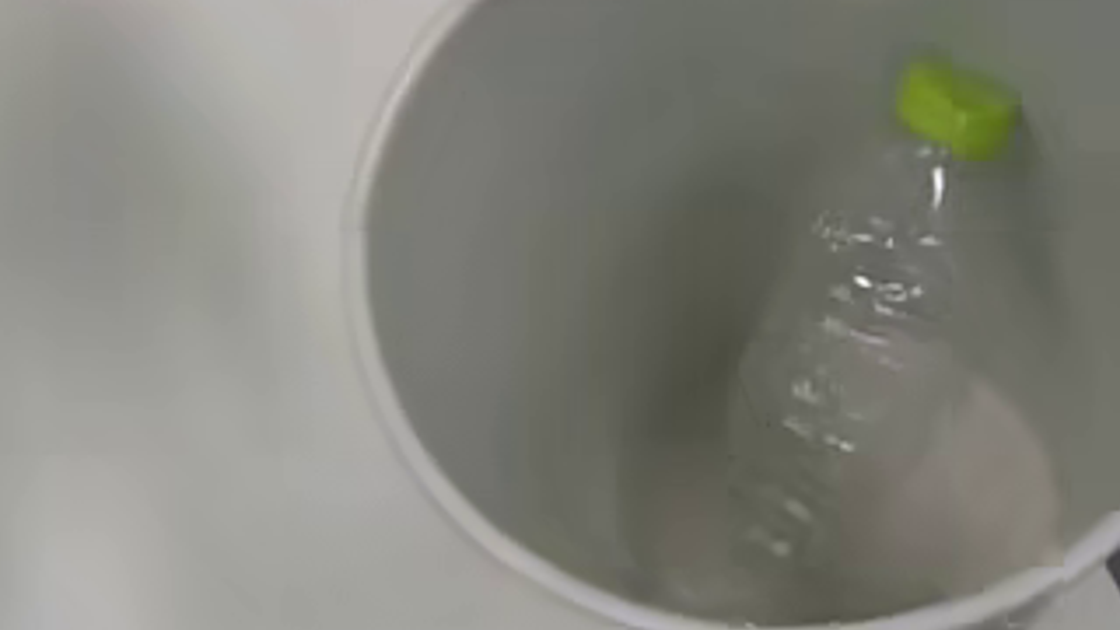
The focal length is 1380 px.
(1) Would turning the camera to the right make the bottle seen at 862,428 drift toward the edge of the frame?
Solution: No.
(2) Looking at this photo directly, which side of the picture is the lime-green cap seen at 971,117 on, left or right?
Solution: Right.
